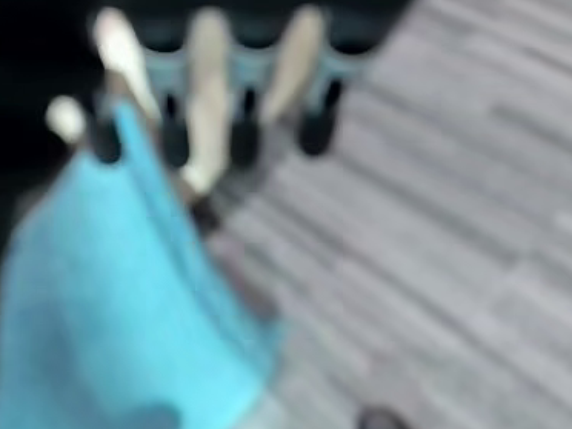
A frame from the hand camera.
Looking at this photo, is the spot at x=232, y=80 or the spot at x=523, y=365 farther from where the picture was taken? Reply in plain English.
Comparing how far the spot at x=232, y=80 and the spot at x=523, y=365 are from the camera, the farther is the spot at x=523, y=365.

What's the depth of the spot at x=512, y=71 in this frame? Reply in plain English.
In camera coordinates, the spot at x=512, y=71 has a depth of 804 millimetres.

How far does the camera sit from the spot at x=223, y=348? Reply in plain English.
From the viewpoint of this photo, the spot at x=223, y=348 is 515 millimetres away.

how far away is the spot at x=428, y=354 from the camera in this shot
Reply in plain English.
Along the camera's viewing axis, the spot at x=428, y=354 is 625 millimetres out.

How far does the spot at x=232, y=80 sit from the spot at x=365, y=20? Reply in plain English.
Between the spot at x=365, y=20 and the spot at x=232, y=80, the distance is 58 millimetres.

